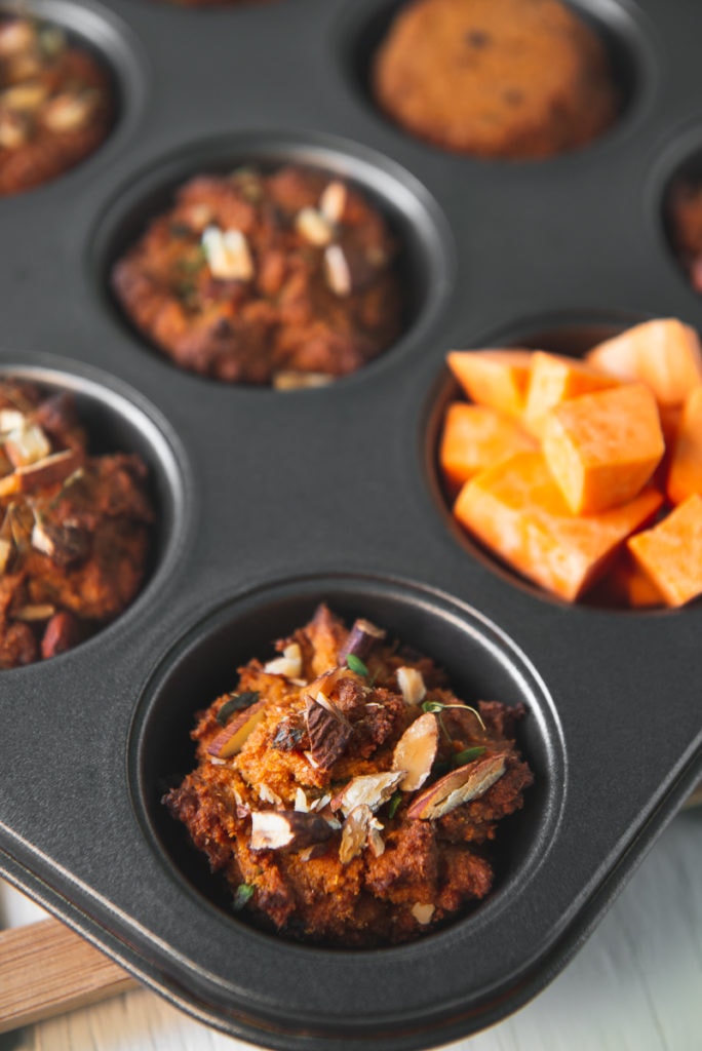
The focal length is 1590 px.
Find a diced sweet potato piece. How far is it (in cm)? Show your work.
Pixel: (544, 523)
Edges: (458, 496), (616, 549)
Apparent size = √((616 − 458)² + (549 − 496)²) = 167 px
True size ≈ 3.2 cm
Depth = focal length × true size ÷ apparent size = 1590 × 3.2 ÷ 167 = 30.5 cm
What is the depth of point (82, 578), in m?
0.307
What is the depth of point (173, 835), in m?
0.284
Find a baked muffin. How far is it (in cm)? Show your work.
Pixel: (351, 787)
Edges: (200, 758), (512, 813)
Apparent size = √((512 − 200)² + (813 − 758)²) = 317 px
True size ≈ 5.5 cm
Depth = focal length × true size ÷ apparent size = 1590 × 5.5 ÷ 317 = 27.6 cm
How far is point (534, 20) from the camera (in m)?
0.409
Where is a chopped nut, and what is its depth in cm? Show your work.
Pixel: (457, 788)
Edges: (407, 817), (503, 761)
Apparent size = √((503 − 407)² + (817 − 761)²) = 111 px
True size ≈ 1.9 cm
Depth = focal length × true size ÷ apparent size = 1590 × 1.9 ÷ 111 = 27.2 cm
